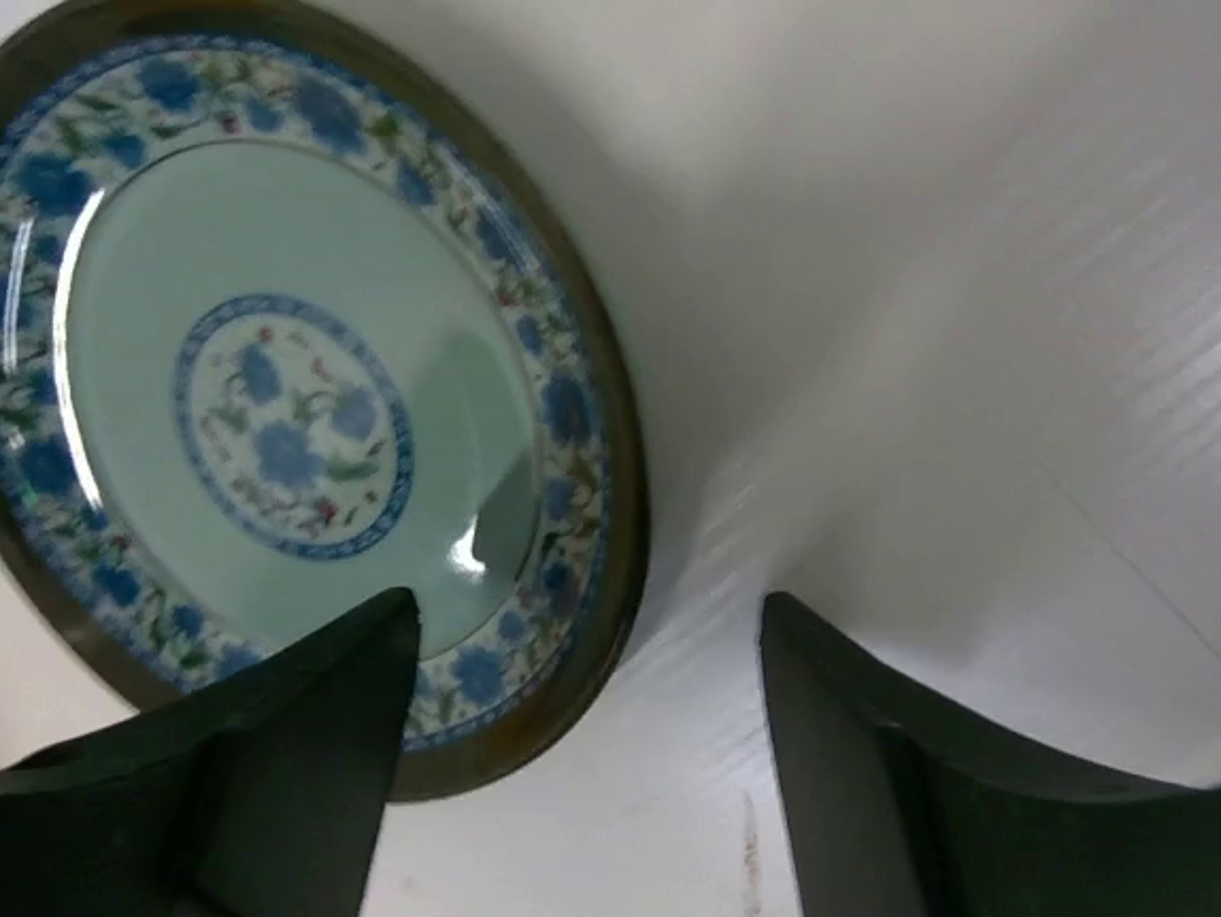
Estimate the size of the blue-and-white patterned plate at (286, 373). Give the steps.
Physical size ≈ 13.6 cm
Opposite edges: (109, 45), (476, 734)
Size in the image = √((476 - 109)² + (734 - 45)²) = 781 px
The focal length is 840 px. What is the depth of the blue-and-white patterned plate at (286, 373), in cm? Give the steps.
Distance = focal length × physical size / size in the image = 840 × 13.6 / 781 = 14.6 cm
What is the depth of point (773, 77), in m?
0.12
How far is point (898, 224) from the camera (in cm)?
12.0
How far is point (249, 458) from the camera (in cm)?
16.7
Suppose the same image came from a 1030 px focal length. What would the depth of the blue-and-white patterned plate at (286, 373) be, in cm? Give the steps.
Distance = focal length × physical size / size in the image = 1030 × 13.6 / 781 = 17.9 cm
